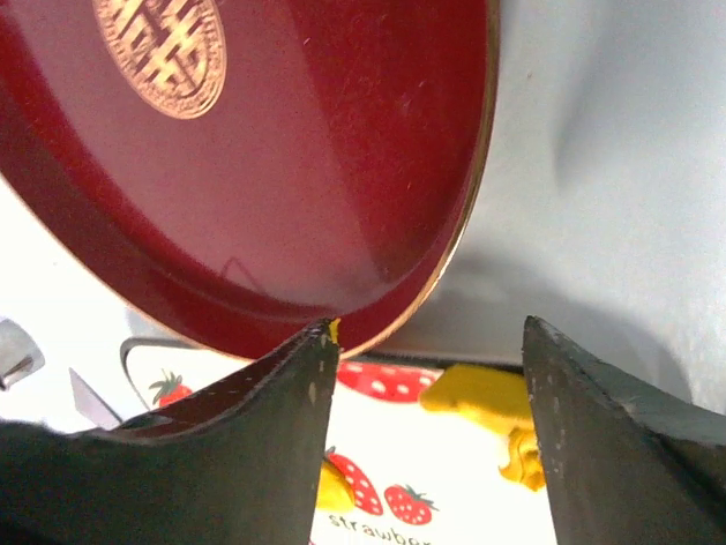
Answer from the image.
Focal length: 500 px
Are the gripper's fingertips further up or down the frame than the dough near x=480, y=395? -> up
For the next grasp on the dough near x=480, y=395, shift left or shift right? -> right
